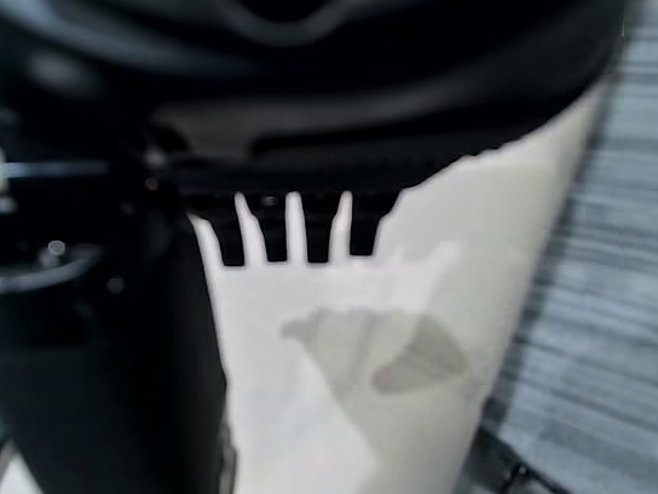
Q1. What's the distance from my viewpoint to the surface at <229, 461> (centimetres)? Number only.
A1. 11.3

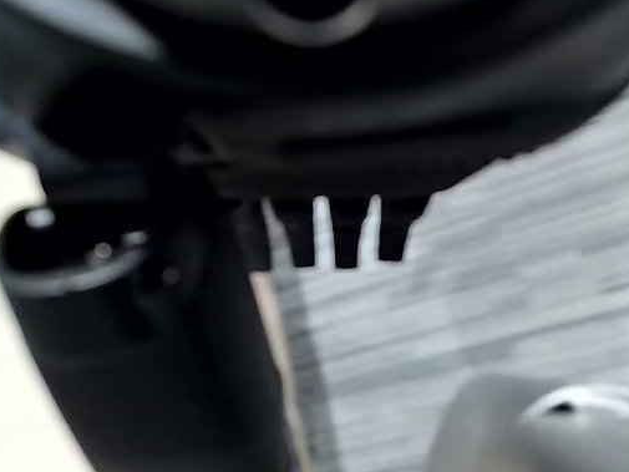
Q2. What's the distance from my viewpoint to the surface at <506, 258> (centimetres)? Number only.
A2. 63.8

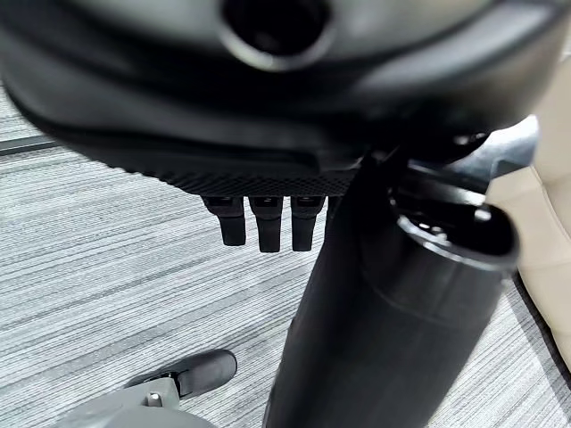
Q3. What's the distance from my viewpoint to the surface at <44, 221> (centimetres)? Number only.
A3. 53.6

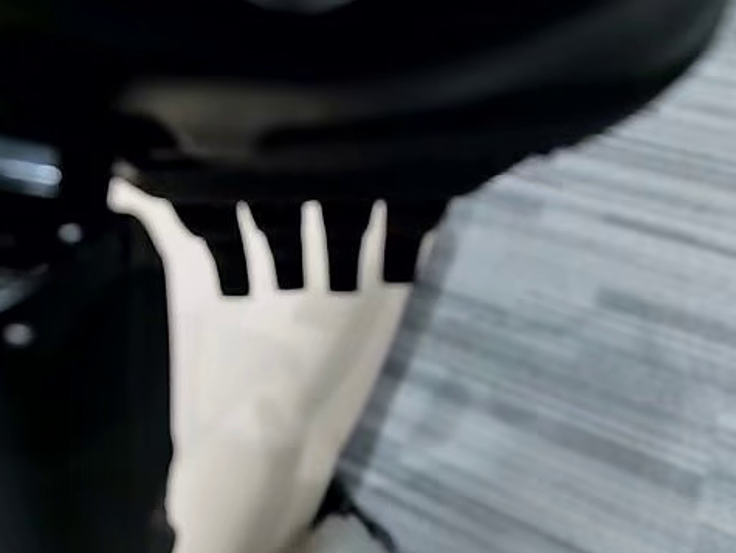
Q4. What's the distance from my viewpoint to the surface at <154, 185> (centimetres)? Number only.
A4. 7.7

